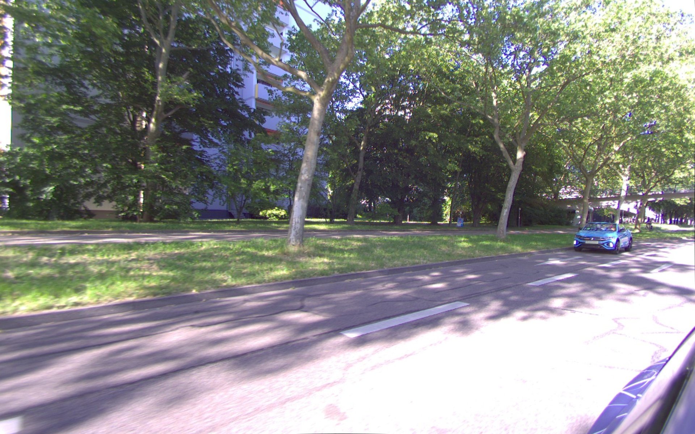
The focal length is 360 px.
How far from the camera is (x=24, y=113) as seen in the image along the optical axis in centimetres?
1798

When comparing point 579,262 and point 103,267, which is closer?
point 103,267

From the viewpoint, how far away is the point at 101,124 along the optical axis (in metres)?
16.1

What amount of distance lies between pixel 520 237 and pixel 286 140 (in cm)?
1372

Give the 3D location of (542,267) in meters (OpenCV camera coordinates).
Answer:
(6.25, 1.65, 11.23)

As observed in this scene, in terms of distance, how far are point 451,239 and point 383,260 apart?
7036 mm

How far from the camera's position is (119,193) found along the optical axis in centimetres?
1485

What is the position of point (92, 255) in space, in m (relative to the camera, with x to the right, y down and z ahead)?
(-5.69, 0.94, 8.16)

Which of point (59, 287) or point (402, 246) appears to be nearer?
point (59, 287)

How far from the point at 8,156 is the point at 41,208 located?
236 centimetres

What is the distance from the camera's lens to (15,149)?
59.0 feet

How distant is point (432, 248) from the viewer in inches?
530

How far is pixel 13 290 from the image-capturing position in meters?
5.53

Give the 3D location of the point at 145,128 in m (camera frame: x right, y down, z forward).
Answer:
(-9.64, -3.96, 17.57)

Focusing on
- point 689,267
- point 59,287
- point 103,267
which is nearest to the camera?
point 59,287

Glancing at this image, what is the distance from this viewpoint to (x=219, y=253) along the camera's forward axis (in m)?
9.51

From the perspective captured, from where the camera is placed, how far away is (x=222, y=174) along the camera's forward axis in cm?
2026

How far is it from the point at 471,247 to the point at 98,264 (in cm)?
1227

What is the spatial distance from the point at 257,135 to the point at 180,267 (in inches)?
497

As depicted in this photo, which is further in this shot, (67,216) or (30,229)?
(67,216)

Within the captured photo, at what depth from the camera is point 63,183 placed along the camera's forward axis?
51.5ft

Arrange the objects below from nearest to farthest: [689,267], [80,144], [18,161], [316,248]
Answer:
[316,248] → [689,267] → [18,161] → [80,144]

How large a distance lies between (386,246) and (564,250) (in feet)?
33.1
